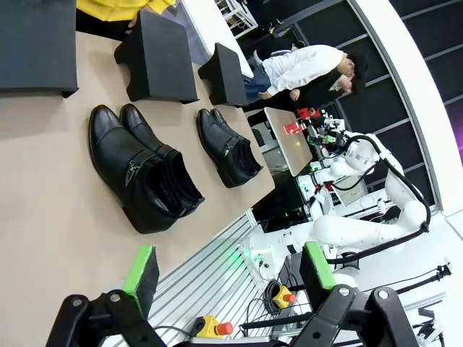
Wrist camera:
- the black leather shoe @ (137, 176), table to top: 94 mm
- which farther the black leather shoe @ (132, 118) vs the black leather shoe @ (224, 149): the black leather shoe @ (224, 149)
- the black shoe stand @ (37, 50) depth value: 299 mm
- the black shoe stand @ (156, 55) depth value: 581 mm
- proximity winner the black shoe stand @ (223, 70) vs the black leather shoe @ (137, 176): the black leather shoe
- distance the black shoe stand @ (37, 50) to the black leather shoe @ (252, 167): 676 mm
